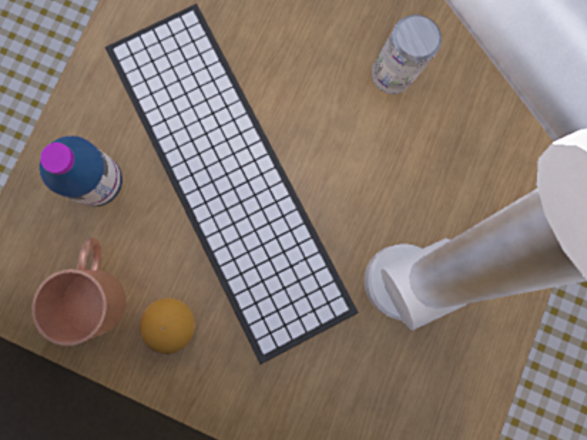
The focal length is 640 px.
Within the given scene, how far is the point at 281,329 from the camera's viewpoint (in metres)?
0.76

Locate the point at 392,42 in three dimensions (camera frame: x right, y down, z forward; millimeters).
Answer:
(105, -191, 676)

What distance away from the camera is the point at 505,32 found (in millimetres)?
250

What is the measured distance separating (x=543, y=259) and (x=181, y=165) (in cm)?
52.3

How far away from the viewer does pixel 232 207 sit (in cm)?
76.6

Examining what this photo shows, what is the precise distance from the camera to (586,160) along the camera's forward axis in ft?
0.72

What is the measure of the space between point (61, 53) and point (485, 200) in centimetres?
126.6

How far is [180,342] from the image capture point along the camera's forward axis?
2.349ft

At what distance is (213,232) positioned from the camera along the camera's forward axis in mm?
762

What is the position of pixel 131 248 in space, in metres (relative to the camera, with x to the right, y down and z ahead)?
(-0.198, 0.034, 0.769)

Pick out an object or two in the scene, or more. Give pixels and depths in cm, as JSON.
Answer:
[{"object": "mug", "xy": [79, 301], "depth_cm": 75.6}, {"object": "keyboard", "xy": [231, 184], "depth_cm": 76.8}, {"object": "bottle", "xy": [80, 171], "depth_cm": 64.1}]

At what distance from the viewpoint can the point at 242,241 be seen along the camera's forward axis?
0.76 meters

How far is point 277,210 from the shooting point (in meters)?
0.77
